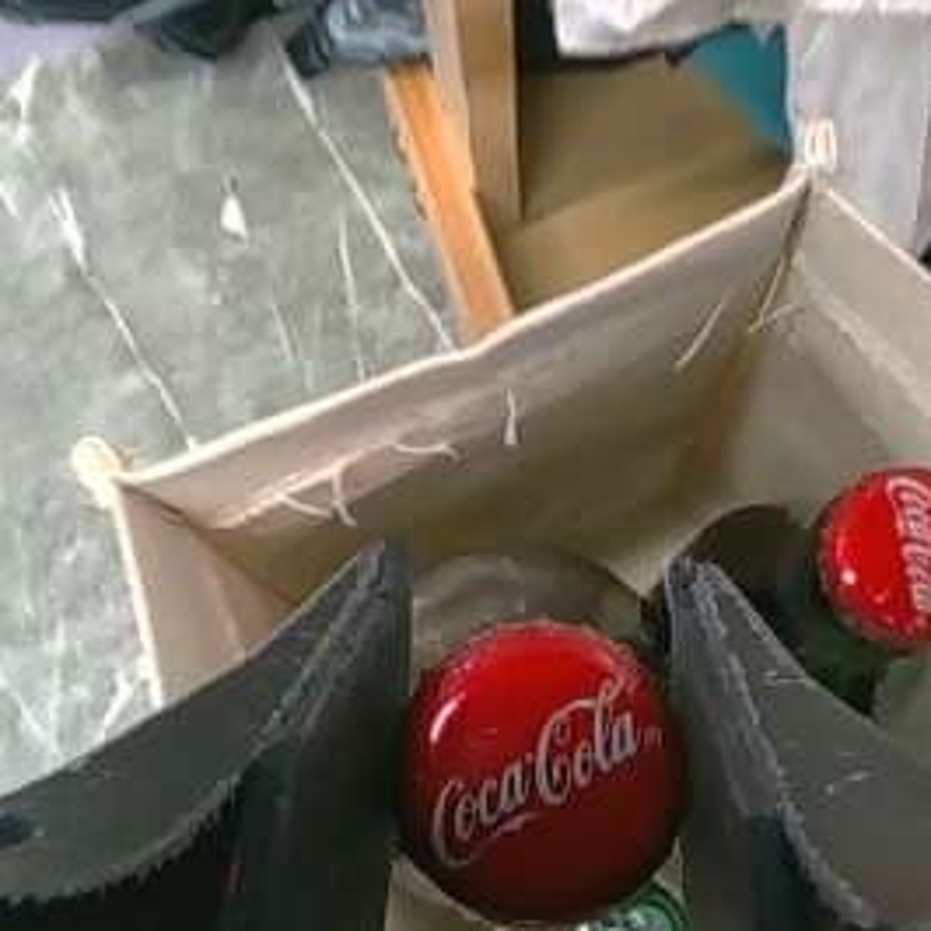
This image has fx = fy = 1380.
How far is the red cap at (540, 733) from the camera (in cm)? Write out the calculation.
Real size ≈ 2.7 cm
Opposite edges: (540, 621), (540, 925)
Size in the image = 925 - 621 = 304 px
Distance from the camera = focal length × real size / size in the image = 1380 × 2.7 / 304 = 12.3 cm
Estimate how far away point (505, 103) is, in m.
0.419
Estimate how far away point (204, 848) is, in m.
0.074
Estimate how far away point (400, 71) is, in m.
0.475
